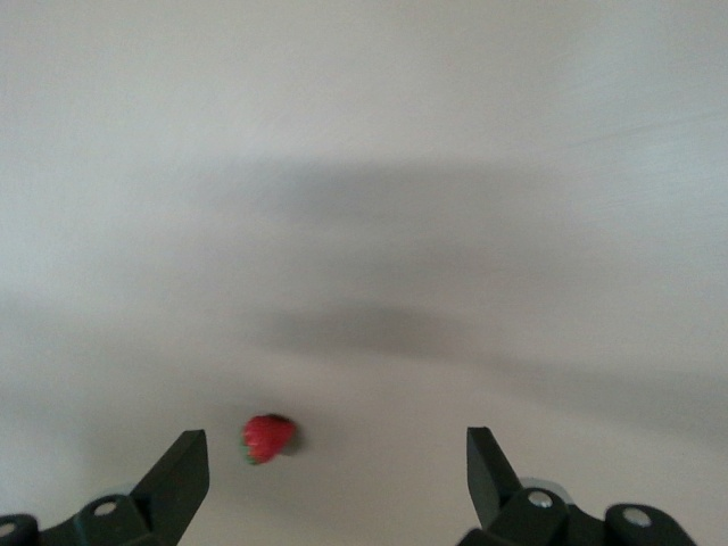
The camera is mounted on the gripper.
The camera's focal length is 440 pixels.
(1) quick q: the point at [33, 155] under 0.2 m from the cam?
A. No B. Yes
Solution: A. No
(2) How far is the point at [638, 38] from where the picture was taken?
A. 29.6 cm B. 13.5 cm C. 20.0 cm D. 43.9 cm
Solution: C. 20.0 cm
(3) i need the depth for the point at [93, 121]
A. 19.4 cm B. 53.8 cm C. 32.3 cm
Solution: C. 32.3 cm
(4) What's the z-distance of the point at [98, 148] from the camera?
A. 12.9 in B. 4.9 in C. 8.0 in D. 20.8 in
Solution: A. 12.9 in
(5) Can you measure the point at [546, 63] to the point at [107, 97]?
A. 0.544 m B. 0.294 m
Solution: B. 0.294 m
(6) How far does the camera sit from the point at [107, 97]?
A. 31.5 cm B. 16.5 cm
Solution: A. 31.5 cm
